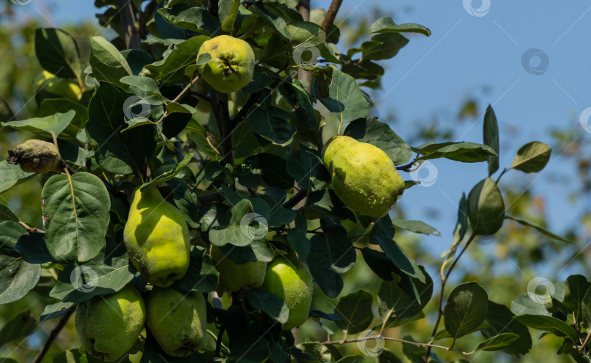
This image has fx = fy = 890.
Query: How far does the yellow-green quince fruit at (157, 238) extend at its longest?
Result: 4 in
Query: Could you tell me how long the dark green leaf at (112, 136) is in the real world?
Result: 4 in
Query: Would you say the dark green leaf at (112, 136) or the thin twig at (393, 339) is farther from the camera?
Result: the thin twig
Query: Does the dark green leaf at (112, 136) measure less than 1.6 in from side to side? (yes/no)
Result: no
